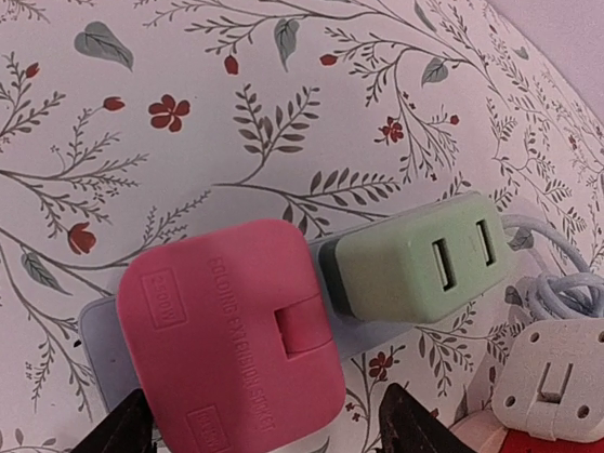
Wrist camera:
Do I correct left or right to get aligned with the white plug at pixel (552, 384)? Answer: right
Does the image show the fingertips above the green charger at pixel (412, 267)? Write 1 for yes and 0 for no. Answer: 0
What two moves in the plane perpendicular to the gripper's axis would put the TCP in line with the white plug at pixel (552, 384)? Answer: 129 millimeters to the right, 30 millimeters down
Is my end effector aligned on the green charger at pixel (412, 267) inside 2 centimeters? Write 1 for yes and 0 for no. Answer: 0
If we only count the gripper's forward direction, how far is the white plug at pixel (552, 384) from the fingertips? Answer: 12 millimeters
